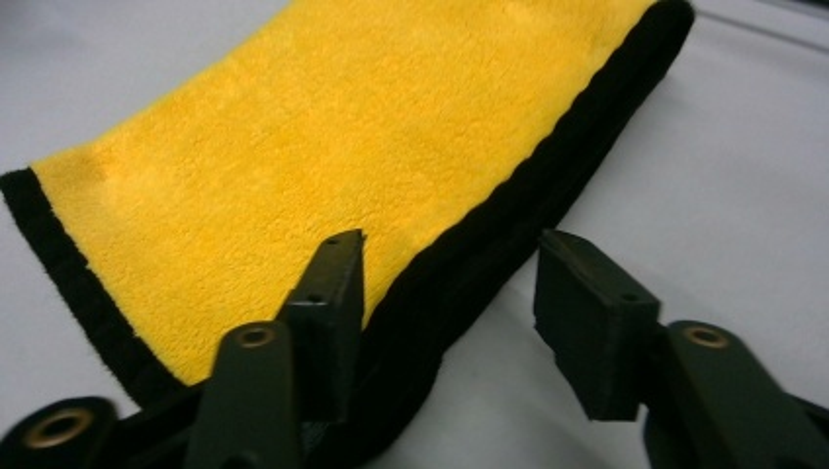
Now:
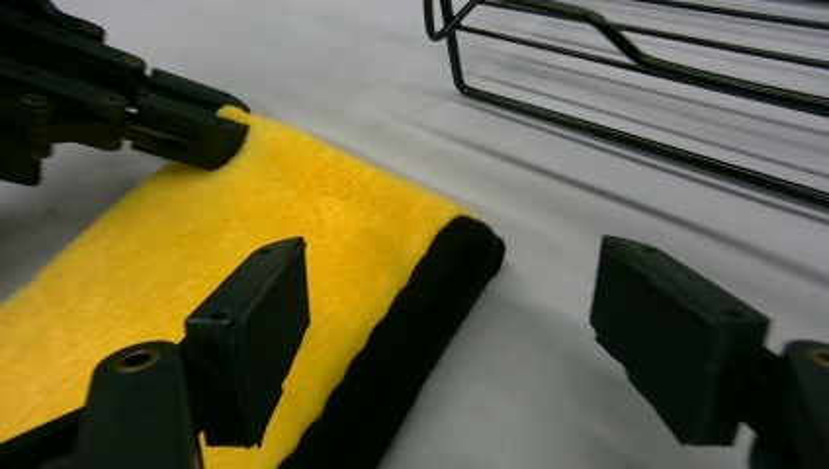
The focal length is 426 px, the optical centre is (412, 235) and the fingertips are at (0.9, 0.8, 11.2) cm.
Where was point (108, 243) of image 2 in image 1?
[295, 27]
